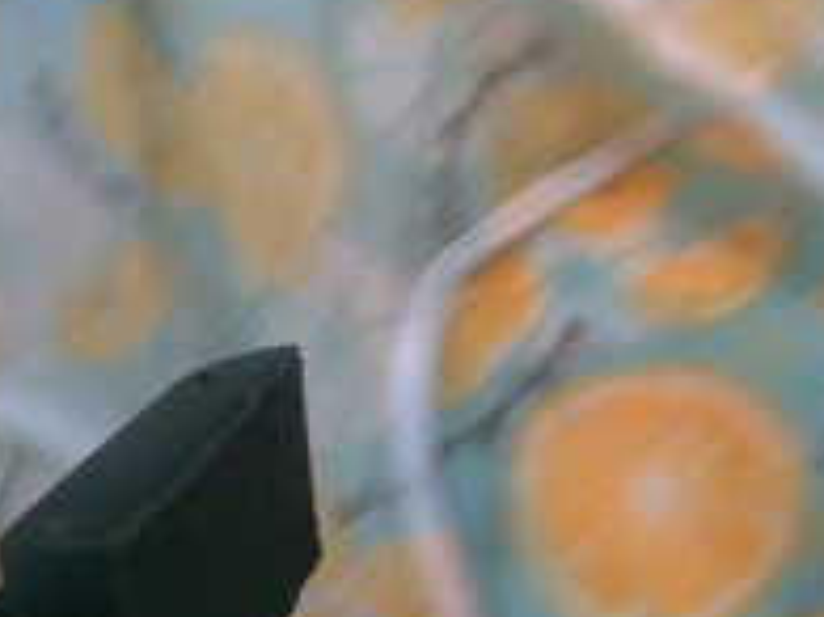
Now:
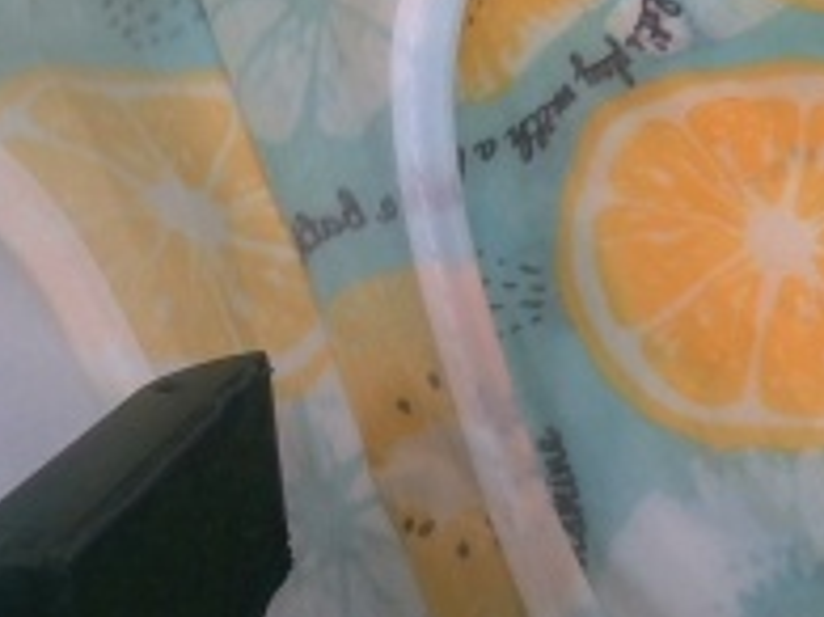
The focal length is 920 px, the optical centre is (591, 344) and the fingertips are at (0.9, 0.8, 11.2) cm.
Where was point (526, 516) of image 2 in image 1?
out of view
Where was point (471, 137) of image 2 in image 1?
[446, 436]
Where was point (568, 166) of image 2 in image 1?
[512, 452]
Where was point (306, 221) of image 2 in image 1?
[341, 503]
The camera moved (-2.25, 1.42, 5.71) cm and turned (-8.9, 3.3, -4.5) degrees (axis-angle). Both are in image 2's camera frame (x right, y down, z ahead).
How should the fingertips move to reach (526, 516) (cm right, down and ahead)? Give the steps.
Same point in image 1: out of view, so can't triangulate
Estimated depth ~ 10.4 cm
Right of the camera = (x - centre x) * depth / focal length = (526 - 591) * 10.4 / 920 = -0.7 cm
Down from the camera = (y - centre y) * depth / focal length = (516 - 344) * 10.4 / 920 = 1.9 cm
From the fingertips = (right, down, depth) - fingertips = (-0.7, 1.9, 10.4) - (0.9, 0.8, 11.2) = (-1.6, 1.1, -0.8) cm
Between the fingers? yes
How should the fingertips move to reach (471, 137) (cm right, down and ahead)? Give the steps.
Same point in image 1: (446, 436)
Lens distortion: small
Without the rotation = (446, 436) rotated by (8.9, -3.3, 4.5) degrees = (390, 279)
Shift in y = 279 - 137 = 142 px
Pixels from centre = 279 - 344 = -65 px
Depth = (focal length * move down - pixels from centre * move ahead) / shift = (920 * 1.42 - (-65) * 5.71) / 142 = (1306.4 - (-371.15)) / 142 = 1677.55 / 142 = 11.8 cm
Right of the camera = (x - centre x) * depth / focal length = (471 - 591) * 11.8 / 920 = -1.5 cm
Down from the camera = (y - centre y) * depth / focal length = (137 - 344) * 11.8 / 920 = -2.7 cm
From the fingertips = (right, down, depth) - fingertips = (-1.5, -2.7, 11.8) - (0.9, 0.8, 11.2) = (-2.4, -3.5, 0.6) cm
Between the fingers? no
